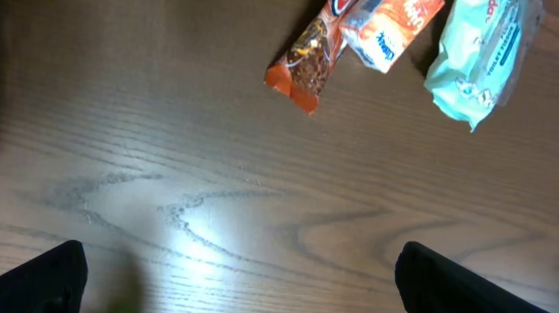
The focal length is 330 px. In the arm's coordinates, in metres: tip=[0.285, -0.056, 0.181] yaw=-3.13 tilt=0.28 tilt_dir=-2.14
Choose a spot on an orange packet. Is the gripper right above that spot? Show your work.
Orange packet: at (401, 3)
Where the gripper would land: (203, 135)
Offset right in the picture ≈ 0.140 m
Offset up in the picture ≈ 0.103 m
Picture right, in the arm's axes = (cos(yaw), sin(yaw)) = (cos(-3.13), sin(-3.13)) = (-1.000, -0.012)
Picture up, in the arm's axes = (-sin(yaw), cos(yaw)) = (0.012, -1.000)
Move = offset right · picture right + offset up · picture up = 0.140 · (-1.000, -0.012) + 0.103 · (0.012, -1.000) = (-0.139, -0.105) m
Target = tip + move = (0.285, -0.056) + (-0.139, -0.105) = (0.146, -0.161) m
Length of the move = √((-0.139)² + (-0.105)²) = 0.174 m
Lined up (within 0.02 m)? 0.174 ≥ 0.02, so no
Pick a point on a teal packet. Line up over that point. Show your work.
Teal packet: at (497, 13)
Where the gripper would land: (203, 135)
Offset right in the picture ≈ 0.226 m
Offset up in the picture ≈ 0.100 m
Picture right, in the arm's axes = (cos(yaw), sin(yaw)) = (cos(-3.13), sin(-3.13)) = (-1.000, -0.012)
Picture up, in the arm's axes = (-sin(yaw), cos(yaw)) = (0.012, -1.000)
Move = offset right · picture right + offset up · picture up = 0.226 · (-1.000, -0.012) + 0.100 · (0.012, -1.000) = (-0.225, -0.103) m
Target = tip + move = (0.285, -0.056) + (-0.225, -0.103) = (0.060, -0.159) m
Length of the move = √((-0.225)² + (-0.103)²) = 0.247 m
Lined up before moving (within 0.02 m)? 0.247 ≥ 0.02, so no
